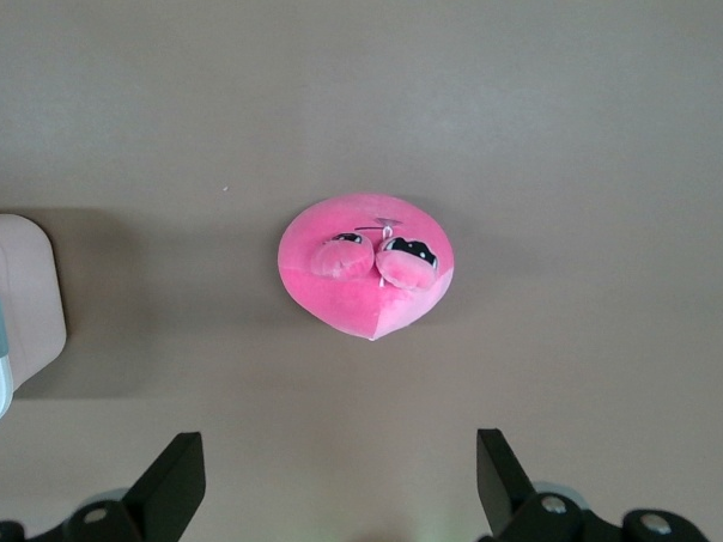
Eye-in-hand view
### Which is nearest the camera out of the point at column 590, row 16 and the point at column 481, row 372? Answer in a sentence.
Of the point at column 590, row 16 and the point at column 481, row 372, nearest the camera position is the point at column 590, row 16.

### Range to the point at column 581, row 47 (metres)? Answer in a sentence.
The range from the camera to the point at column 581, row 47 is 0.513 meters.

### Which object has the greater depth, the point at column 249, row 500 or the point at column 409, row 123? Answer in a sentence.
In terms of distance to the camera, between the point at column 249, row 500 and the point at column 409, row 123 the larger belongs to the point at column 249, row 500.

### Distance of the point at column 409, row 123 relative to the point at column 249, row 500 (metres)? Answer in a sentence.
Measured in 3D, the distance from the point at column 249, row 500 to the point at column 409, row 123 is 0.564 meters.

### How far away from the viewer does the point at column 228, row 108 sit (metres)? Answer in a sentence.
The estimated depth of the point at column 228, row 108 from the camera is 0.544 meters.

